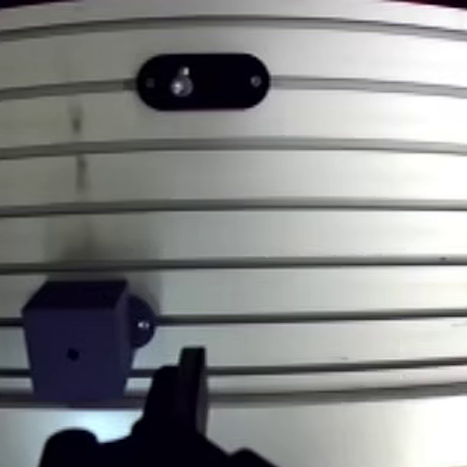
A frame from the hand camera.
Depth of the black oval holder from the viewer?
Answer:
Approximately 431 millimeters
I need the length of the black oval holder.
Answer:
Approximately 105 millimeters
